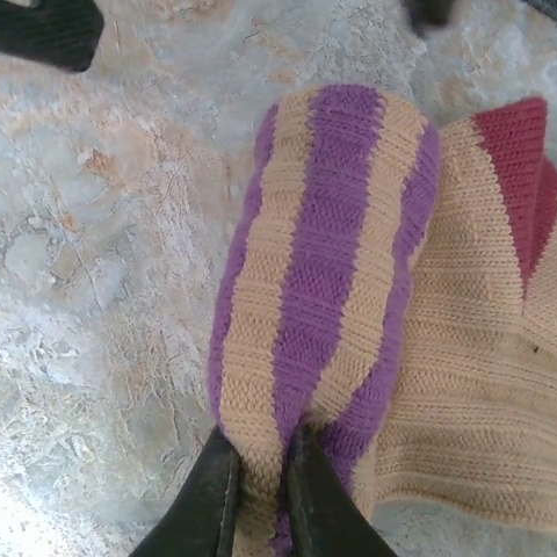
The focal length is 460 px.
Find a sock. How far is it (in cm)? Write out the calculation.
Position in the image: (313, 295)
Endpoints: (217, 303), (400, 341)
Apparent size = √((400 − 217)² + (341 − 303)²) = 187 px
Physical size ≈ 3.5 cm
Distance from the camera = focal length × physical size / apparent size = 460 × 3.5 / 187 = 8.6 cm
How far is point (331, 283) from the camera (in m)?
0.080
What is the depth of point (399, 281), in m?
0.086
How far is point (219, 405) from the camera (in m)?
0.083
